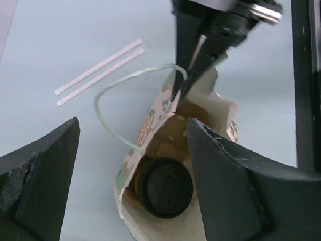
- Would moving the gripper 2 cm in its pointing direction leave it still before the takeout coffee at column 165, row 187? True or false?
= True.
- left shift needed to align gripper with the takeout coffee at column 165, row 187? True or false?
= False.
